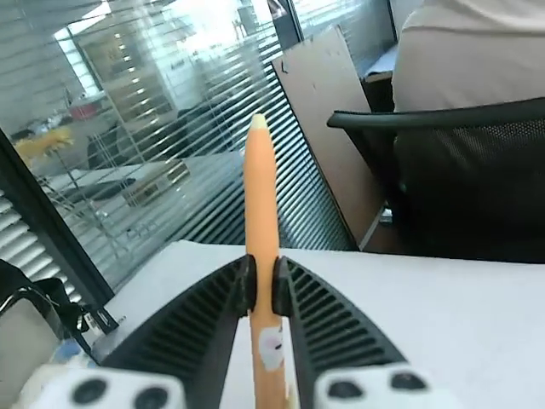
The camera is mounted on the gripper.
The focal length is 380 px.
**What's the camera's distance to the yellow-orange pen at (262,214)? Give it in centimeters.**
13.8 centimeters

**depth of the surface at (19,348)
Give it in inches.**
17.6 inches

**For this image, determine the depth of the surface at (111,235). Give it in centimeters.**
79.9 centimeters

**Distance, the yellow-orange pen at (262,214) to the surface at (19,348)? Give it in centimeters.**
46.0 centimeters

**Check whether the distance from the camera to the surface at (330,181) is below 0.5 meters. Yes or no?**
No

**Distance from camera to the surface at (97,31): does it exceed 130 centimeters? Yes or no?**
No

